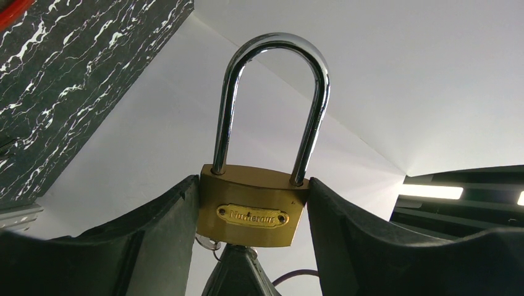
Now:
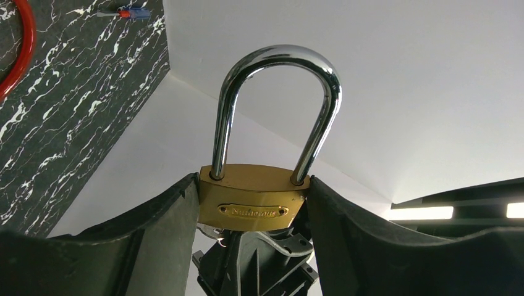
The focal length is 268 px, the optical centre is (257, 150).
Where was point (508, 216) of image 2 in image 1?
[519, 203]
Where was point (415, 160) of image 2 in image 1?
[442, 133]
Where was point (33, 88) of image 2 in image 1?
[54, 6]
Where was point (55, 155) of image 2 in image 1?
[74, 86]
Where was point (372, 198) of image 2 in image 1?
[387, 169]
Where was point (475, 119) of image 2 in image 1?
out of view
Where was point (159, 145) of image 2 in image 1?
[177, 89]
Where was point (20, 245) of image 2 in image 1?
on the gripper
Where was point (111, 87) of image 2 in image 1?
[133, 19]
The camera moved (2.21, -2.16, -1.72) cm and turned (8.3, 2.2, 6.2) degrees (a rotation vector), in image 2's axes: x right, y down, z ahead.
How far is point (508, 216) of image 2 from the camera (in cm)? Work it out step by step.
In image 1: (519, 203)
Lens distortion: small
Corrected for the turn = (519, 203) rotated by (-8.3, -2.2, -6.2) degrees = (514, 213)
Disparity in x = 514 - 508 = 6 px, too small to triangulate
Estimated depth ≈ 172.3 cm
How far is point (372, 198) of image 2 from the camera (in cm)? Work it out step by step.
In image 1: (387, 169)
Lens distortion: small
Corrected for the turn = (387, 169) rotated by (-8.3, -2.2, -6.2) degrees = (380, 194)
Disparity in x = 380 - 372 = 8 px, too small to triangulate
Estimated depth ≈ 99.8 cm
